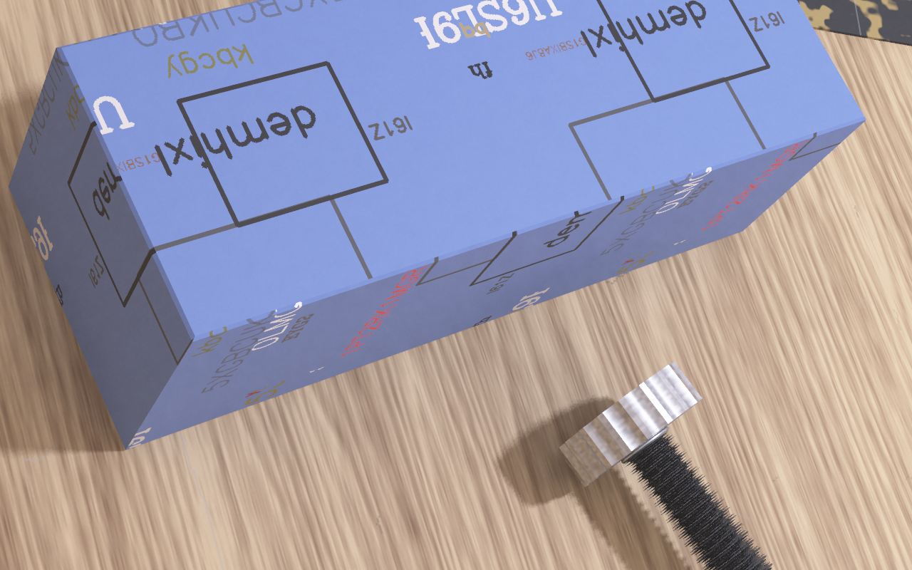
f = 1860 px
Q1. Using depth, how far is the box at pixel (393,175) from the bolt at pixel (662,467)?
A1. 11.0 centimeters

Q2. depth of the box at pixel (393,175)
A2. 43.1 centimeters

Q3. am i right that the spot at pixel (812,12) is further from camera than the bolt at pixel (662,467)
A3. yes

